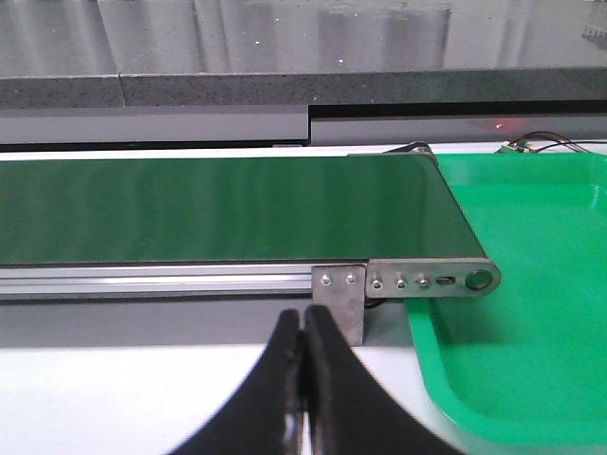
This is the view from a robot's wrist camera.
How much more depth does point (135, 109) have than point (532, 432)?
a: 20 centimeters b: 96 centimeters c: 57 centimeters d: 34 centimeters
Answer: d
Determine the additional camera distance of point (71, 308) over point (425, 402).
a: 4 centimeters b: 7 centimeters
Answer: b
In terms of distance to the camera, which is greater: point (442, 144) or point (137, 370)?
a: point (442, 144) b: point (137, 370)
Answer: a
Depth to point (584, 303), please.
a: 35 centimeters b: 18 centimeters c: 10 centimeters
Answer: a
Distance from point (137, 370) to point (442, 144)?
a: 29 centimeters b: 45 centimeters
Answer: b
